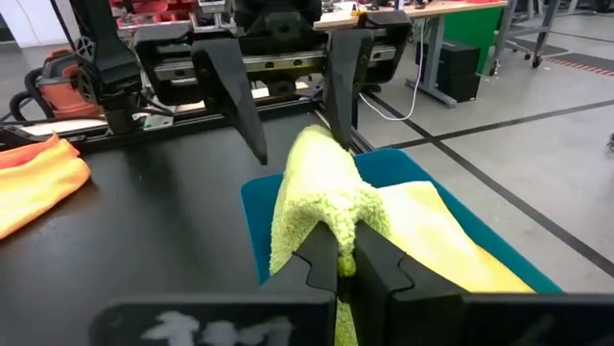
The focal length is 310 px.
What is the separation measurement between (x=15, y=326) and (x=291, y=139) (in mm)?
398

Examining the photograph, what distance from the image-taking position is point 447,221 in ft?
0.832

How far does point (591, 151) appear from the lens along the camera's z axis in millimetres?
1928

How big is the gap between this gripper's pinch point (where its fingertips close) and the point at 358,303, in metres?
0.033

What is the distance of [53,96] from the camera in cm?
252.1

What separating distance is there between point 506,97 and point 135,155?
3.048 metres

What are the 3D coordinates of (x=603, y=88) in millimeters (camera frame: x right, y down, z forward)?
(2609, -751, 2697)

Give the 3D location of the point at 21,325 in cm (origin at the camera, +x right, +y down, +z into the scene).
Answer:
(-25.8, 13.6, 27.7)

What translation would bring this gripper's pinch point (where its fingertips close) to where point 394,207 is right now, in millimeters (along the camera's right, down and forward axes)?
(66, 10, 163)

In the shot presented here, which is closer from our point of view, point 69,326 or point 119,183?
point 69,326

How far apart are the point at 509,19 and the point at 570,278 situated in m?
2.631

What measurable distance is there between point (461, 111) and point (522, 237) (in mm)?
1417

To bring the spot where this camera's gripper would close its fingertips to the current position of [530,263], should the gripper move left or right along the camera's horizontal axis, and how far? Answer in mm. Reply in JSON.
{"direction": "right", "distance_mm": 144}

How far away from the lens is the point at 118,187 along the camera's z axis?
0.444 meters

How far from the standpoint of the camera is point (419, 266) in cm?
6.7

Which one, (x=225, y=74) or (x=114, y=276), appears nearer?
(x=225, y=74)

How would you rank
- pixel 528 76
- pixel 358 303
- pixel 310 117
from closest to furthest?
pixel 358 303
pixel 310 117
pixel 528 76

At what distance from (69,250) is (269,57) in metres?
0.327

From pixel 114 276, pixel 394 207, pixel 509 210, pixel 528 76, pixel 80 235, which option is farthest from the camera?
pixel 528 76

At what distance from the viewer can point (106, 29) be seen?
45.8 cm

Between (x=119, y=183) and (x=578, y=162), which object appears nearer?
(x=119, y=183)

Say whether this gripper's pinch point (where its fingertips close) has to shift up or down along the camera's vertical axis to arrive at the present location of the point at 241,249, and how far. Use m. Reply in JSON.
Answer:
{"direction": "down", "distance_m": 0.063}

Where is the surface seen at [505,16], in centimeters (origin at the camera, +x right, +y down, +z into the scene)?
(184.6, -147.1, 285.9)

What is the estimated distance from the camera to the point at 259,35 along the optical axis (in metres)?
0.208

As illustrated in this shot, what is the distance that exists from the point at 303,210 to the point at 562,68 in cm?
420.3

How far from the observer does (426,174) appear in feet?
1.002

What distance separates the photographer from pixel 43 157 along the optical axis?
0.472 metres
